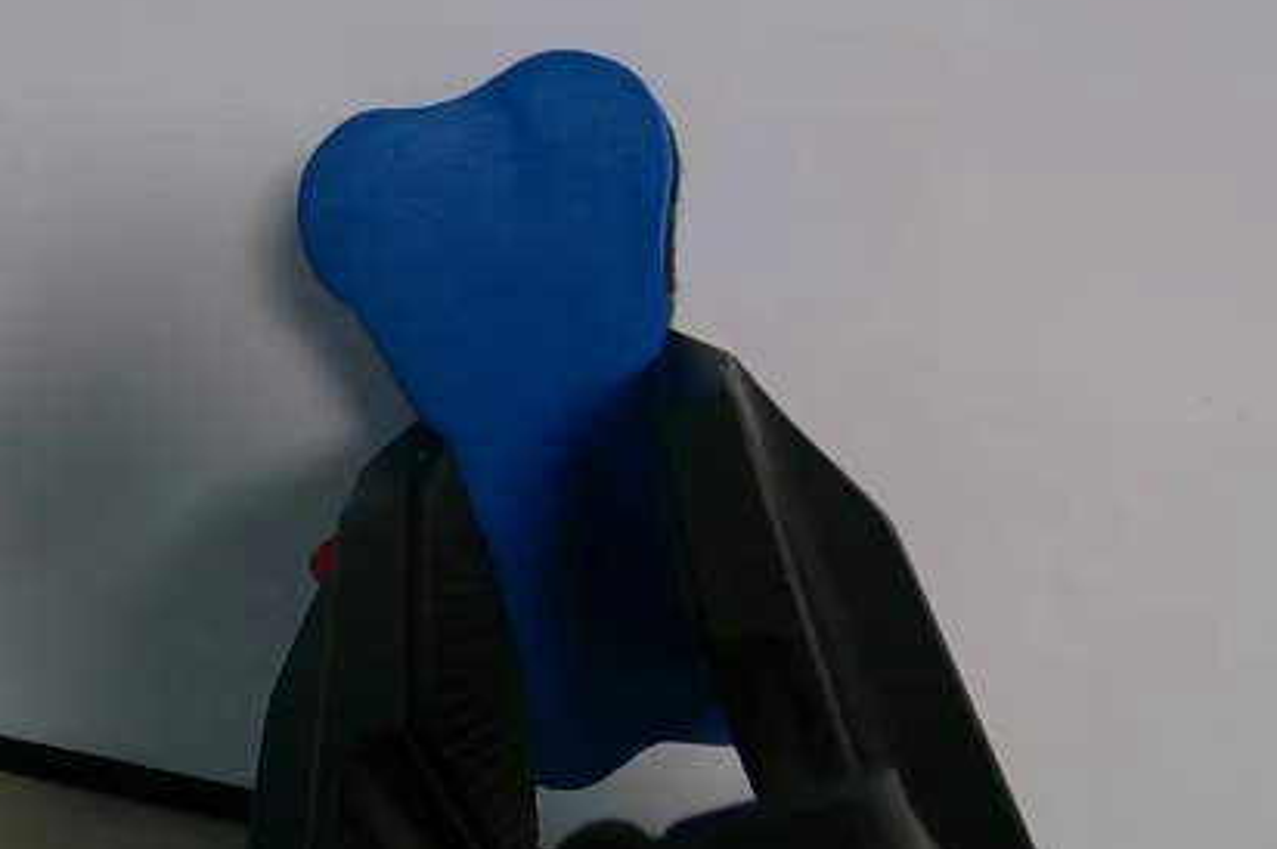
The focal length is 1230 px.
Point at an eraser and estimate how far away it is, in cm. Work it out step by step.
Position in the image: (497, 243)
Edges: (456, 98), (673, 737)
Apparent size = sqrt((673 - 456)^2 + (737 - 98)^2) = 675 px
Physical size: about 7.4 cm
Distance = focal length * physical size / apparent size = 1230 * 7.4 / 675 = 13.5 cm
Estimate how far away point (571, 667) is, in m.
0.132
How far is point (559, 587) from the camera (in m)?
0.129
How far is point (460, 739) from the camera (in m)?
0.093
